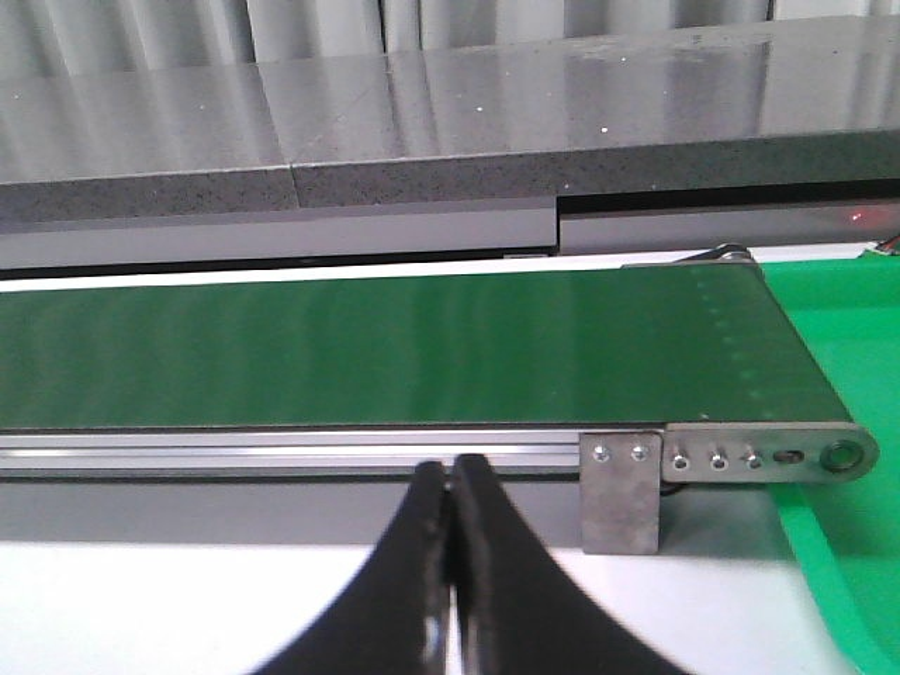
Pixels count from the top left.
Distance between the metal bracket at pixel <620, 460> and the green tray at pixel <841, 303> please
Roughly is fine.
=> The straight-line distance between the metal bracket at pixel <620, 460> and the green tray at pixel <841, 303> is 11 in.
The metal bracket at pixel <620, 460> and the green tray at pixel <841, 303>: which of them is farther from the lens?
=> Between the metal bracket at pixel <620, 460> and the green tray at pixel <841, 303>, the greater distance from the camera belongs to the green tray.
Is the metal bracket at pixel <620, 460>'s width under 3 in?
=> Yes.
